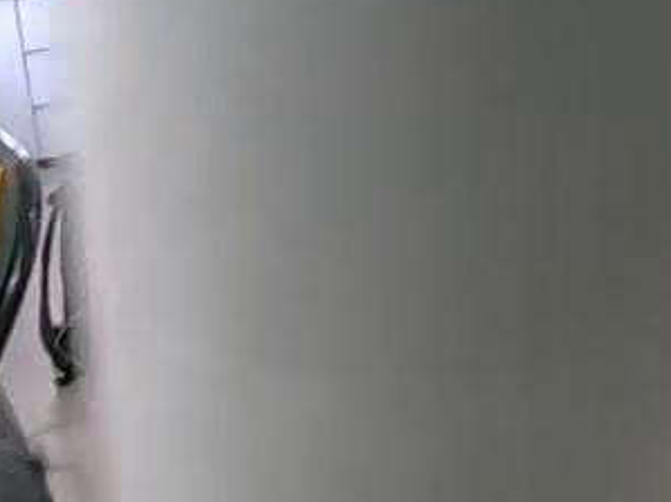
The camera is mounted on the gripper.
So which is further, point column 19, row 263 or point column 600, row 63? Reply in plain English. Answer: Looks like point column 19, row 263.
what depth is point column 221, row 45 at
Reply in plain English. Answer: It's 4.6 centimeters away.
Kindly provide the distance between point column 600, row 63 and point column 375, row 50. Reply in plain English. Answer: That's roughly 1.0 centimeters.
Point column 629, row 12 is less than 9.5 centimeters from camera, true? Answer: yes
